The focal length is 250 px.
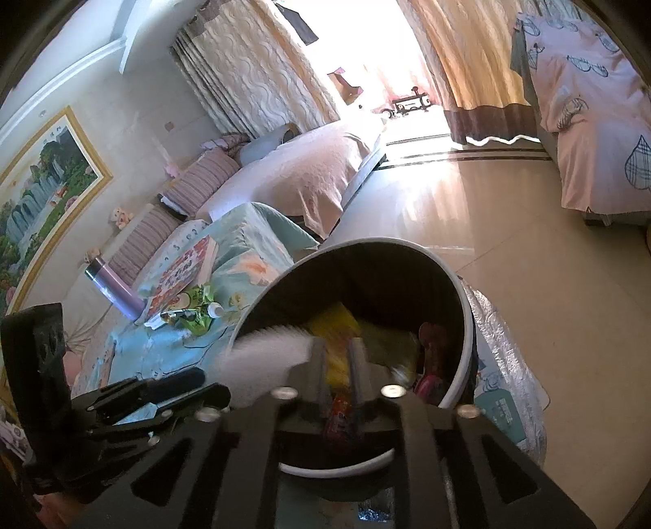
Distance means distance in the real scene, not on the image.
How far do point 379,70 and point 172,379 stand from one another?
3321 mm

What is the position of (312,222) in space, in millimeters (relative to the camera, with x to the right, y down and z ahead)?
(-74, -236, 1025)

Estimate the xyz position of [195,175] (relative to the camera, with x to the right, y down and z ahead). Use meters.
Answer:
(-1.146, -0.887, 1.781)

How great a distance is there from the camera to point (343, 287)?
253 millimetres

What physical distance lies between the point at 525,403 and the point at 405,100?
123.49 inches

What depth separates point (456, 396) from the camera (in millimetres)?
107

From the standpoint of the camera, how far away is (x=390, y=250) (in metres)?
0.215

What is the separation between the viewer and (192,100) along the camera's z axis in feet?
6.171

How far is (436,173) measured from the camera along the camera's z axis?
1.208 metres

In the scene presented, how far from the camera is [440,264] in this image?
6.61 inches

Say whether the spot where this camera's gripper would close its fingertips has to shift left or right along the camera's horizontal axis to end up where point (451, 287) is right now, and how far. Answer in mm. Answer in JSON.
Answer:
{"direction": "right", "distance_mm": 81}

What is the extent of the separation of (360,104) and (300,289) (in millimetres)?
3301

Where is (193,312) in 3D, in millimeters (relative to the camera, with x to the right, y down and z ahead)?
(-189, 46, 308)

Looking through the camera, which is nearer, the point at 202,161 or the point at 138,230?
the point at 138,230

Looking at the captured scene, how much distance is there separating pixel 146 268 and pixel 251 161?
1249 mm

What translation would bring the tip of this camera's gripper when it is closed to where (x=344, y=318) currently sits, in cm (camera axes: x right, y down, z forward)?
(1.2, 0.2, 11.4)

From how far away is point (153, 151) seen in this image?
1.737 m

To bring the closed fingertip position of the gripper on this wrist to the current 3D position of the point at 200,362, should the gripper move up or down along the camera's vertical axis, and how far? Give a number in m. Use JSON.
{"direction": "down", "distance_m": 0.063}

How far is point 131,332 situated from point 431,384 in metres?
0.614

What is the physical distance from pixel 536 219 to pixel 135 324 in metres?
1.306

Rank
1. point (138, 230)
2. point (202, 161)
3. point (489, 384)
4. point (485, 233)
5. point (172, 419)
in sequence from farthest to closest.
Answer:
point (202, 161) > point (138, 230) > point (485, 233) > point (489, 384) > point (172, 419)

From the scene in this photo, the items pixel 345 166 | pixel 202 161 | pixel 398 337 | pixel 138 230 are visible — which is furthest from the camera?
pixel 202 161

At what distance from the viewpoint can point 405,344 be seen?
0.731 feet

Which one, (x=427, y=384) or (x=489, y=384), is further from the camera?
(x=489, y=384)

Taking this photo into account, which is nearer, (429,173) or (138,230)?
(429,173)

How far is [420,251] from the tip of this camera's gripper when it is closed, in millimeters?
108

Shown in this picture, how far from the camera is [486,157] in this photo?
44.12 inches
